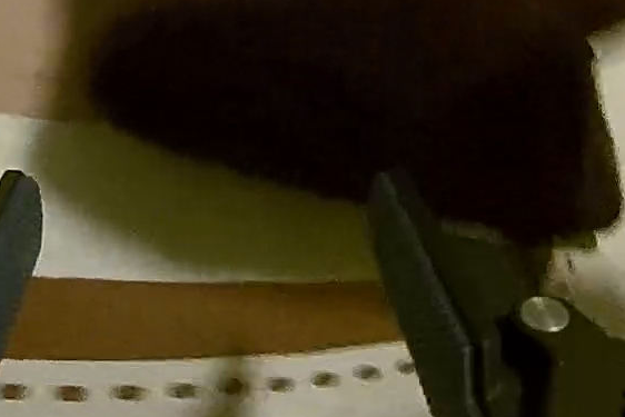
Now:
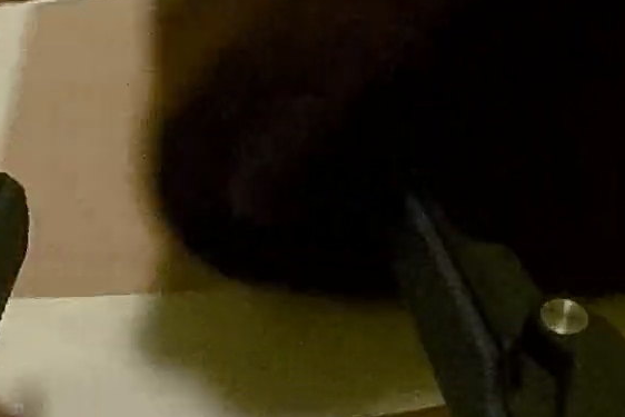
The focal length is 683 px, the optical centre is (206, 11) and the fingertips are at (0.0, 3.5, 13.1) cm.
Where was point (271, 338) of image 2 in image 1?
[154, 187]
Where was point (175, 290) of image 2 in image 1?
[59, 118]
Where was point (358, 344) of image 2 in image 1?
[236, 208]
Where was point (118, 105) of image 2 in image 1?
out of view
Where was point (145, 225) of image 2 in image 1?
[39, 44]
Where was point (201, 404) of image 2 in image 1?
[86, 243]
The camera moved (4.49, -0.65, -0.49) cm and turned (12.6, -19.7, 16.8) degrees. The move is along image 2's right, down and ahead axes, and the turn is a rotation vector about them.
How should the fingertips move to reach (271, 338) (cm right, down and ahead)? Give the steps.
Same point in image 1: (154, 187)
Lens distortion: significant, but it mostly cancels in the depth
With the camera's turn undone = (154, 187) rotated by (-12.6, 19.7, -16.8) degrees = (484, 344)
Shift in x = 484 - 271 = 213 px
Pixels from centre = 484 - 206 = 278 px
Depth = (focal length · move right - pixels from centre · move ahead) / shift = (683 · 4.49 - 278 · (-0.49)) / 213 = (3066.67 - (-136.22)) / 213 = 3202.89 / 213 = 15.0 cm
Right of the camera ≈ 1.6 cm
Down from the camera ≈ 7.8 cm
From the fingertips = (right, down, depth) - fingertips = (1.6, 7.8, 15.0) - (0.0, 3.5, 13.1) = (1.6, 4.3, 1.9) cm
Between the fingers? no
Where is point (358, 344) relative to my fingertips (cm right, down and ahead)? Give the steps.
Same point in image 1: (236, 208)
Lens distortion: significant, but it mostly cancels in the depth
With the camera's turn undone = (236, 208) rotated by (-12.6, 19.7, -16.8) degrees = (593, 354)
Shift in x = 593 - 358 = 235 px
Pixels from centre = 593 - 206 = 387 px
Depth = (focal length · move right - pixels from centre · move ahead) / shift = (683 · 4.49 - 387 · (-0.49)) / 235 = (3066.67 - (-189.63)) / 235 = 3256.3 / 235 = 13.9 cm
Right of the camera ≈ 3.4 cm
Down from the camera ≈ 7.5 cm
From the fingertips = (right, down, depth) - fingertips = (3.4, 7.5, 13.9) - (0.0, 3.5, 13.1) = (3.4, 4.0, 0.8) cm
Between the fingers? no
